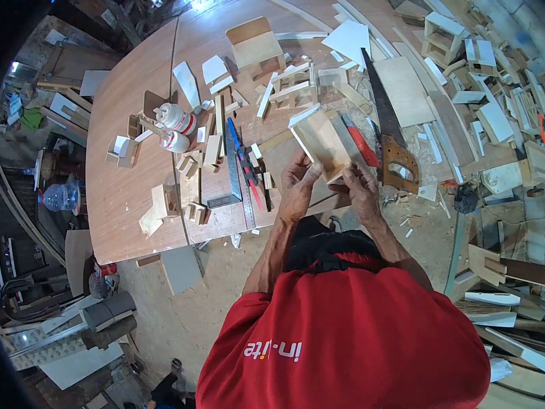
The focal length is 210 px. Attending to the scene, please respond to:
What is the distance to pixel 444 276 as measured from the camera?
1.066 m

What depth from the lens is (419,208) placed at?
1.128 meters

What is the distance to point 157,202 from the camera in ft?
2.012

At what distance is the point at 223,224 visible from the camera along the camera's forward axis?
0.609 metres

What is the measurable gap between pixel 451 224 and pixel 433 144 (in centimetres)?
103.2

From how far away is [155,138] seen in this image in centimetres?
69.9

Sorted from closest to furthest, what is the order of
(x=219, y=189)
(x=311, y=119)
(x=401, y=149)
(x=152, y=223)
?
1. (x=311, y=119)
2. (x=401, y=149)
3. (x=219, y=189)
4. (x=152, y=223)

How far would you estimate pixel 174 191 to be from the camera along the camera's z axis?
662mm

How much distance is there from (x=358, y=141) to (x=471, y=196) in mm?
1272

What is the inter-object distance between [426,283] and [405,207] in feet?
3.327

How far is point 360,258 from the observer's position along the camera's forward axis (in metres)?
0.390

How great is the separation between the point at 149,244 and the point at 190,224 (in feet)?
0.782

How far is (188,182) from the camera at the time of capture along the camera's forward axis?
0.628m

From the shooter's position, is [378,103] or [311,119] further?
[378,103]

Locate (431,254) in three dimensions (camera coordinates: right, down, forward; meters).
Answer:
(1.087, 0.344, 1.111)

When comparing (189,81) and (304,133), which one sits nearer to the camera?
(304,133)

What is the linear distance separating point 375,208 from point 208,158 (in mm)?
481

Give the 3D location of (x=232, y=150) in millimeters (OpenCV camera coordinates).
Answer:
(-122, -158, 602)

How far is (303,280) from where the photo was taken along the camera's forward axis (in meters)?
0.323

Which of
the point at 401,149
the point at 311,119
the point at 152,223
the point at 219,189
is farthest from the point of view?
the point at 152,223

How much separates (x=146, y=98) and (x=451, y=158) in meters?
1.002

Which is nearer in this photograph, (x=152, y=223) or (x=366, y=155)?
(x=366, y=155)

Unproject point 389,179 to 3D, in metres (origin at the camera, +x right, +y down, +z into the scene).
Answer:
(0.288, -0.065, 0.462)
